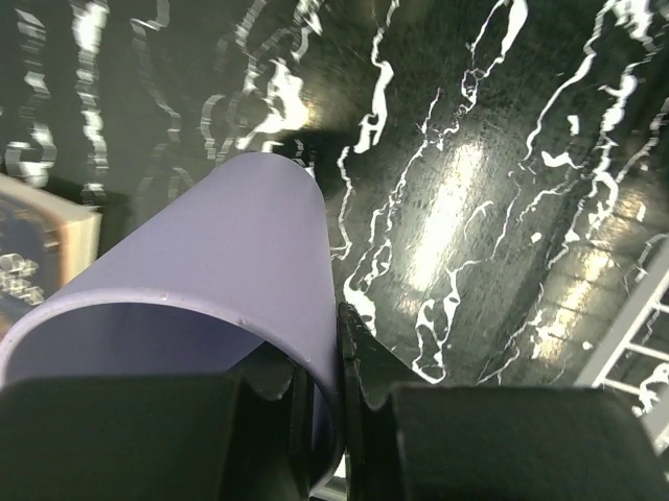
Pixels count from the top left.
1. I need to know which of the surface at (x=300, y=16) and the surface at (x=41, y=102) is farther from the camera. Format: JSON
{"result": "surface at (x=41, y=102)"}
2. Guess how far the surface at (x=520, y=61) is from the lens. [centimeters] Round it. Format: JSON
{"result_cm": 22}
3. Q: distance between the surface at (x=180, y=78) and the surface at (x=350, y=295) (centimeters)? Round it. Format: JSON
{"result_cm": 18}
